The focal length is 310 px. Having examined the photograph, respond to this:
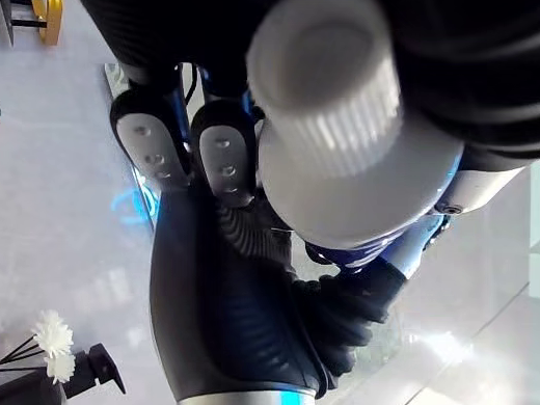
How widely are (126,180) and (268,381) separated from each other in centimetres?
41.9

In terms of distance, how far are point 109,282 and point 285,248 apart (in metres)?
0.399

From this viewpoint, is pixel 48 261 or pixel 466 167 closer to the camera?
pixel 466 167

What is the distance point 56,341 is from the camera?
332 mm

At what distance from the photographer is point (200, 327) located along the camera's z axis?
10.1 cm

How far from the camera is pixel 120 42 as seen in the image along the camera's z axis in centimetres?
7.6

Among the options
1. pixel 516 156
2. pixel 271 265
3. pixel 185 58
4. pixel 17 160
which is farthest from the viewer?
pixel 17 160

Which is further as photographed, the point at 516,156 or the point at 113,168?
the point at 113,168

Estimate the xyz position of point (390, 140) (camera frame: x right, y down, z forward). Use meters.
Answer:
(0.027, -0.014, 0.068)

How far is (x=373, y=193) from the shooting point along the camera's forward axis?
6.7cm

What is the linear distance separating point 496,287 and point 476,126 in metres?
1.389

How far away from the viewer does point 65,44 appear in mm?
418

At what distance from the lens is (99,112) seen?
434 millimetres

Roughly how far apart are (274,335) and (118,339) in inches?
17.17

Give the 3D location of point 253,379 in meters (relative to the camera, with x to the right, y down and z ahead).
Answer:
(-0.005, 0.053, 0.092)

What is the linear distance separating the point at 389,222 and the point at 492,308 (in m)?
1.376

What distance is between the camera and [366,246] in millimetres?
82

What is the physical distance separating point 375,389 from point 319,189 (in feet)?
2.889

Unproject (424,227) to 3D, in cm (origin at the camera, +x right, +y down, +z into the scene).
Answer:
(7.4, 1.2, 14.4)

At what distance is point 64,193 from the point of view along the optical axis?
0.416 meters

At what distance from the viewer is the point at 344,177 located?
69mm

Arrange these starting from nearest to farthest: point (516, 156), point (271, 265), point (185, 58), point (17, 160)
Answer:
point (516, 156), point (185, 58), point (271, 265), point (17, 160)

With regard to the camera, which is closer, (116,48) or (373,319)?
(116,48)
